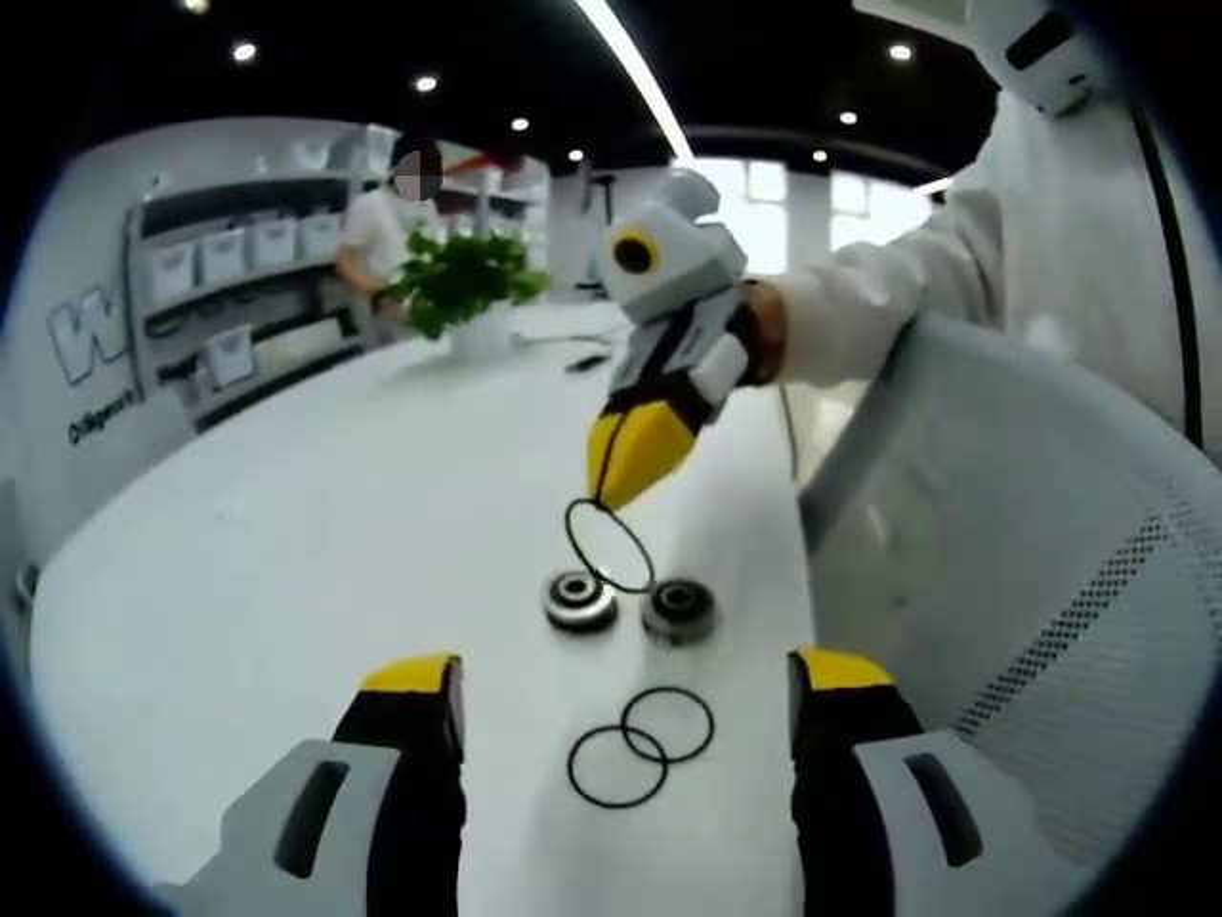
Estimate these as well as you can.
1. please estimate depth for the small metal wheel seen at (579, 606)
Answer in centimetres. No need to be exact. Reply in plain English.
Relative to the camera, the small metal wheel seen at (579, 606) sits at a depth of 21 cm.
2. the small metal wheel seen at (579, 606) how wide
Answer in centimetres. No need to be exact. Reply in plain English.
Side to side, the width of the small metal wheel seen at (579, 606) is about 4 cm.
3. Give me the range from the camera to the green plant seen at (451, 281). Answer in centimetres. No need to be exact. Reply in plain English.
The estimated depth of the green plant seen at (451, 281) from the camera is 70 cm.
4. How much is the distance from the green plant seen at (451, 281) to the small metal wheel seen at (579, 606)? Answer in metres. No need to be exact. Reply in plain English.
The small metal wheel seen at (579, 606) lies at a distance from the green plant seen at (451, 281) of about 0.74 m.
